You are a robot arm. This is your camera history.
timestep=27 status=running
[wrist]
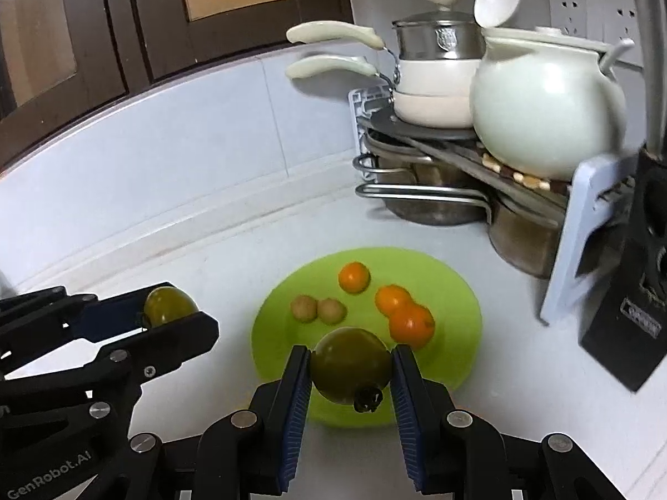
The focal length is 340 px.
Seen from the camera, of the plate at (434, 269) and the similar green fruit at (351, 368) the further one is the plate.
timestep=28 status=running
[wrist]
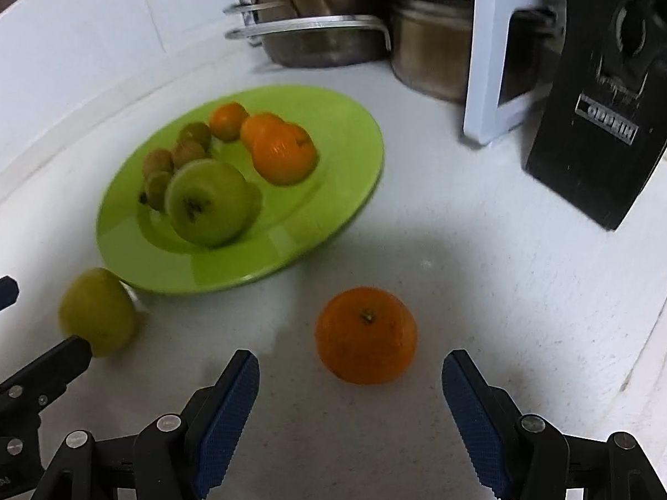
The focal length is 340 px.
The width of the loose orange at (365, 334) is 43 millimeters.
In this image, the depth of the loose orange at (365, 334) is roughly 128 millimeters.
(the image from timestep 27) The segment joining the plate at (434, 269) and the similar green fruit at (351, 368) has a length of 276 millimeters.
